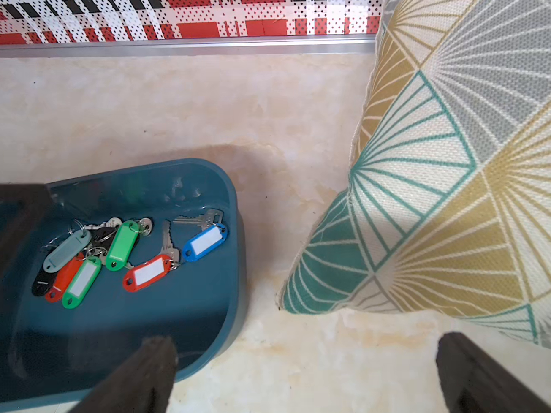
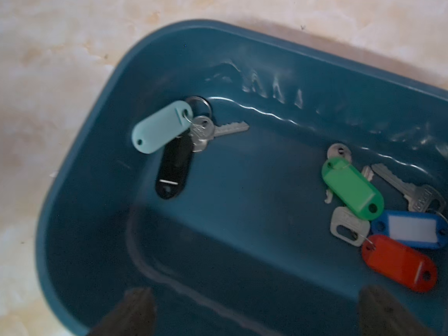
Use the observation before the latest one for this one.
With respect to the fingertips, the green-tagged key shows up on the left side of the frame.
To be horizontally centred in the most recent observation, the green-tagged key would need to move left.
